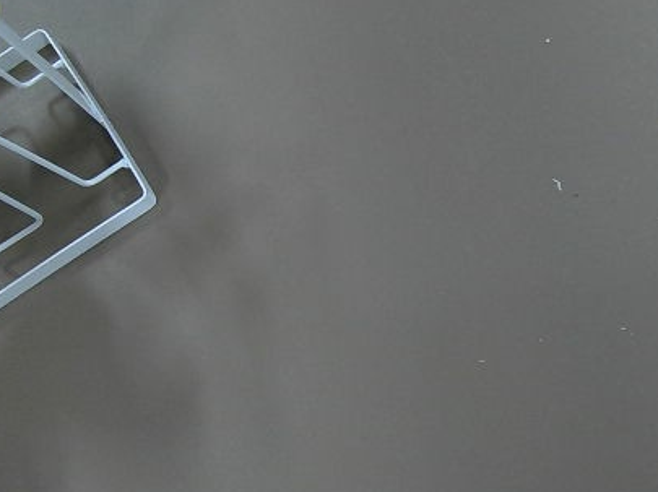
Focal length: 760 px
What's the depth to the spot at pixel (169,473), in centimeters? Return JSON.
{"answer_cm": 40.1}
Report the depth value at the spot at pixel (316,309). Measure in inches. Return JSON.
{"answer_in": 16.1}
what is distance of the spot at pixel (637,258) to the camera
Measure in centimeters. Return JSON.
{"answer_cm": 38.6}
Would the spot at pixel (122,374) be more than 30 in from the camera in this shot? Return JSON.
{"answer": false}
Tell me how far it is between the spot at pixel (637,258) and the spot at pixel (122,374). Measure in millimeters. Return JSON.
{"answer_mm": 283}
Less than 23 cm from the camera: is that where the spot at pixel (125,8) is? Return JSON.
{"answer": false}
